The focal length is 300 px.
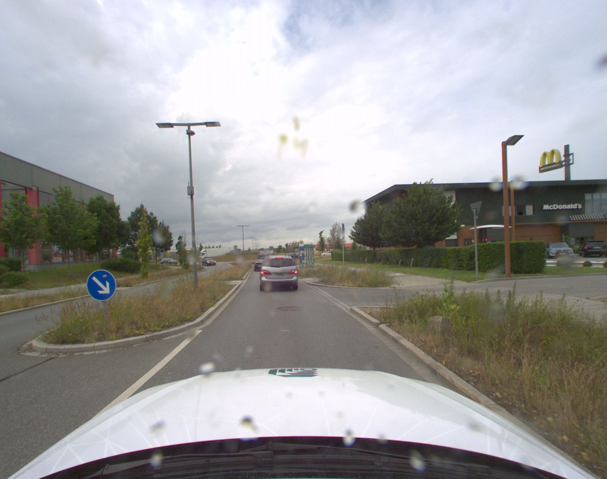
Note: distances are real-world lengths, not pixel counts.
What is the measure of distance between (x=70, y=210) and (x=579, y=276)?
34332 millimetres

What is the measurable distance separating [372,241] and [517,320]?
27.4m

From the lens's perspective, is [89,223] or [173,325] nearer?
[173,325]

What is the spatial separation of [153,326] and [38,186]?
37.2 m

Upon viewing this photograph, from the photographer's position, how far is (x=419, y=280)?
547 inches

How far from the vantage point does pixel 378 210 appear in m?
33.8

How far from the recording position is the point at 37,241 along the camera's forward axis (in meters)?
20.4

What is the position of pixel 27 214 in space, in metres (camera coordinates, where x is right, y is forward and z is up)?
(-19.41, 20.12, 1.69)

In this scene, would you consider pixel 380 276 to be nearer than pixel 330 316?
No

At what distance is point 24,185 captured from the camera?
98.3 feet

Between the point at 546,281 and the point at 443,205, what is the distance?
11132mm

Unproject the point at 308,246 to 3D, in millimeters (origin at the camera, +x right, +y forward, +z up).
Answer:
(435, 32153, -834)

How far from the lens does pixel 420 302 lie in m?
6.99

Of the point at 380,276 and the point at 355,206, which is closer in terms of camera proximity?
the point at 380,276

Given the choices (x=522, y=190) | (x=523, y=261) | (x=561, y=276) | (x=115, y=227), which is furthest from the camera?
(x=522, y=190)

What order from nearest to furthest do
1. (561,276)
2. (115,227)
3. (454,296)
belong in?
(454,296)
(561,276)
(115,227)

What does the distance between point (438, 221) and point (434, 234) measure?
133 centimetres

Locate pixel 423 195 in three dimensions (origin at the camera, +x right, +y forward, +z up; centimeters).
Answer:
(893, 2302, 320)

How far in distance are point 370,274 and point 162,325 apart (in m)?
10.6

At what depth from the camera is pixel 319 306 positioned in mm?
8991

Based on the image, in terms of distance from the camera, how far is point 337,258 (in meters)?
47.7

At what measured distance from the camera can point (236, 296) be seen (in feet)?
38.0

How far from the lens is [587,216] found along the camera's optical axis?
1914cm
